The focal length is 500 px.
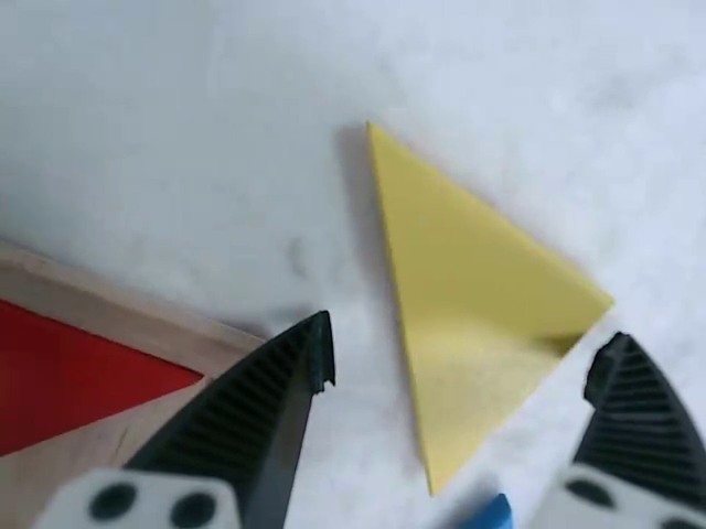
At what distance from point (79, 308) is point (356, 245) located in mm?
68

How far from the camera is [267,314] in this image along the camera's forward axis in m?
0.13

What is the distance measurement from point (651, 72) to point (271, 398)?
0.10 m

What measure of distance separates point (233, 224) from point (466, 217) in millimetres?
55

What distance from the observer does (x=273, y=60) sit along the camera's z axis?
11.0 cm

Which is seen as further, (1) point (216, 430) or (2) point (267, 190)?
(2) point (267, 190)

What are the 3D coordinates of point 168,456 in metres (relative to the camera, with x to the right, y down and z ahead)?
(-0.032, 0.032, 0.082)

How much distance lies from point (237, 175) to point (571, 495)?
92 mm

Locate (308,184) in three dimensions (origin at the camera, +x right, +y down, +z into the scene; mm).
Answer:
(-13, -19, 117)

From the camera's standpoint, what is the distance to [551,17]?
0.11 m

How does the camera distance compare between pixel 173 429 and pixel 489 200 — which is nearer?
pixel 173 429

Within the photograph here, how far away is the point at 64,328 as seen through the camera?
12.1 centimetres

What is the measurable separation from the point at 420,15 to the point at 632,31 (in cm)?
4.5

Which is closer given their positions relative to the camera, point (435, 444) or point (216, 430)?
point (216, 430)

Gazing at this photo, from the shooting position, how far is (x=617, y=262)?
0.12 meters

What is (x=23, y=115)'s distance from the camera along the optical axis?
4.51 inches

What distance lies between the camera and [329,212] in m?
0.12

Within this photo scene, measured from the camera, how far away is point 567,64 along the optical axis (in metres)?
0.11

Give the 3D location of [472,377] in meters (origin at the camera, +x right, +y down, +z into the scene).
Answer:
(0.027, 0.029, 0.126)

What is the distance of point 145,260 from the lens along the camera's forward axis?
123mm

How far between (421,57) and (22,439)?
13.8 centimetres

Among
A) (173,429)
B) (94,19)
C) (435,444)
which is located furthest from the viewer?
(435,444)

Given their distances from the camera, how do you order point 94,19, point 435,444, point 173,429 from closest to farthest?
point 173,429 → point 94,19 → point 435,444
